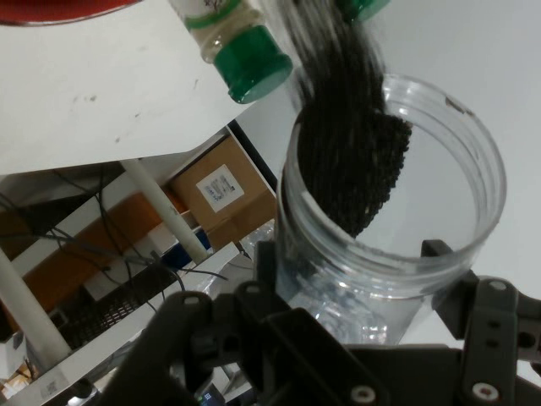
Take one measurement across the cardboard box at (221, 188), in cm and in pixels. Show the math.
Actual size: about 24.3 cm
Edges: (200, 158), (251, 231)
Size in the image = sqrt((251 - 200)^2 + (231 - 158)^2) = 89 px
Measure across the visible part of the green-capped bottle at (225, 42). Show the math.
Actual size: about 3.7 cm
Edges: (201, 57), (264, 19)
Size in the image = sqrt((264 - 201)^2 + (57 - 19)^2) = 74 px
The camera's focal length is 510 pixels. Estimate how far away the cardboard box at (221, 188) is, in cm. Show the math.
Depth = focal length * actual size / size in the image = 510 * 24.3 / 89 = 139.2 cm
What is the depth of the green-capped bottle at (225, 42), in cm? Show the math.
Depth = focal length * actual size / size in the image = 510 * 3.7 / 74 = 25.5 cm
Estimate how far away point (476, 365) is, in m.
0.104
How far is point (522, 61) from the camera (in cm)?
76.1
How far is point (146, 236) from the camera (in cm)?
129.0
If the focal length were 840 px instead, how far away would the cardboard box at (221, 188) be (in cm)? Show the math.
Depth = focal length * actual size / size in the image = 840 * 24.3 / 89 = 229.3 cm
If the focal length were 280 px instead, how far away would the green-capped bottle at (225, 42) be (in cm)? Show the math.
Depth = focal length * actual size / size in the image = 280 * 3.7 / 74 = 14.0 cm
